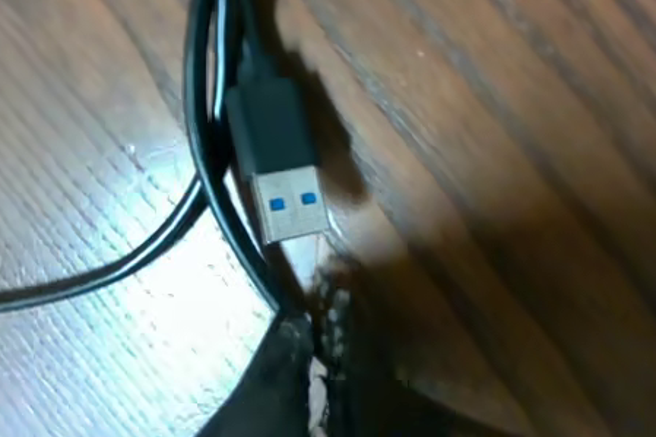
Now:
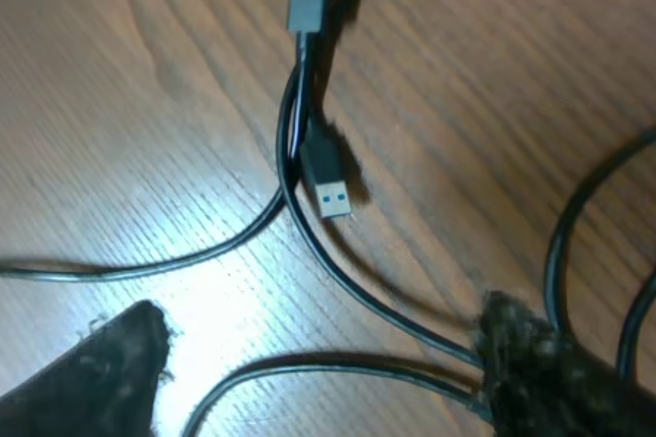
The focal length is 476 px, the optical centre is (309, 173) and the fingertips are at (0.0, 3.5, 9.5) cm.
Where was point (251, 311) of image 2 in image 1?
[168, 379]
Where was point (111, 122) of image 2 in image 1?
out of view
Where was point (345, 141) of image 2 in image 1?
[319, 82]
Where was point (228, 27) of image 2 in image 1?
out of view
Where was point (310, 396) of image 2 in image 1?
out of view
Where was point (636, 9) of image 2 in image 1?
out of view
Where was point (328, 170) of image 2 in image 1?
[282, 144]
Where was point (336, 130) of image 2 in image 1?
[302, 62]
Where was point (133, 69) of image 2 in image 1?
out of view
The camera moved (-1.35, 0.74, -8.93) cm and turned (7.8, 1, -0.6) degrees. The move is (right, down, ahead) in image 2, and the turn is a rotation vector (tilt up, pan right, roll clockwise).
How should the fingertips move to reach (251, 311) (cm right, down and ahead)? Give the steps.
In image 1: (168, 379)
Lens distortion: small
With the camera's turn undone = (168, 379) rotated by (-7.8, -1, 0.6) degrees = (146, 461)
Parallax in y = 461 - 311 = 150 px
Pixels from centre = 461 - 173 = 288 px
Depth = (focal length · move down - pixels from centre · move ahead) / parallax = (476 · 0.74 - 288 · (-8.93)) / 150 = (352.24 - (-2571.84)) / 150 = 2924.08 / 150 = 19.5 cm
Right of the camera = (x - centre x) · depth / focal length = (251 - 309) · 19.5 / 476 = -2.4 cm
Down from the camera = (y - centre y) · depth / focal length = (311 - 173) · 19.5 / 476 = 5.7 cm
From the fingertips = (right, down, depth) - fingertips = (-2.4, 5.7, 19.5) - (0.0, 3.5, 9.5) = (-2.4, 2.2, 10.0) cm
Between the fingers? no
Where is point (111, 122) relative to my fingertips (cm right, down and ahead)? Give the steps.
In image 1: out of view, so can't triangulate
Depth ≈ 21.2 cm
Right of the camera = (x - centre x) · depth / focal length = (111 - 309) · 21.2 / 476 = -8.8 cm
Down from the camera = (y - centre y) · depth / focal length = (122 - 173) · 21.2 / 476 = -2.3 cm
From the fingertips = (right, down, depth) - fingertips = (-8.8, -2.3, 21.2) - (0.0, 3.5, 9.5) = (-8.8, -5.8, 11.7) cm
Between the fingers? no
